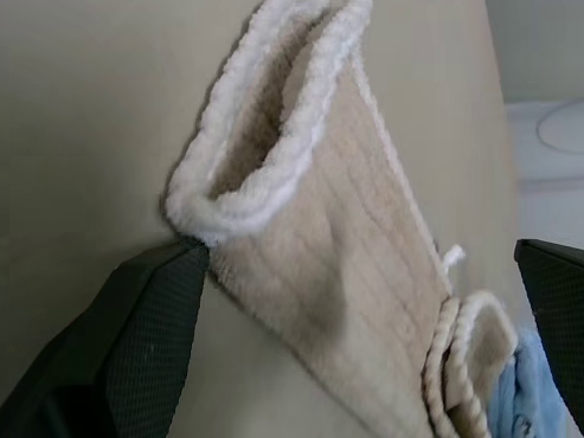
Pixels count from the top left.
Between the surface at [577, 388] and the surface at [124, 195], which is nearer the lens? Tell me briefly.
The surface at [577, 388] is the nearer one.
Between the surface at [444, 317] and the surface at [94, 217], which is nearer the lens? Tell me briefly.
The surface at [94, 217] is the nearer one.
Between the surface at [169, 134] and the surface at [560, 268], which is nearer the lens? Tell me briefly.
The surface at [560, 268] is the nearer one.
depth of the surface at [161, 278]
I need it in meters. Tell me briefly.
It's 0.077 m away.
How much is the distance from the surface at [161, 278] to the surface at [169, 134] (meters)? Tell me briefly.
That's roughly 0.043 m.
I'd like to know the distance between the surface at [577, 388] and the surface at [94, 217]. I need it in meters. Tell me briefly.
Approximately 0.093 m.
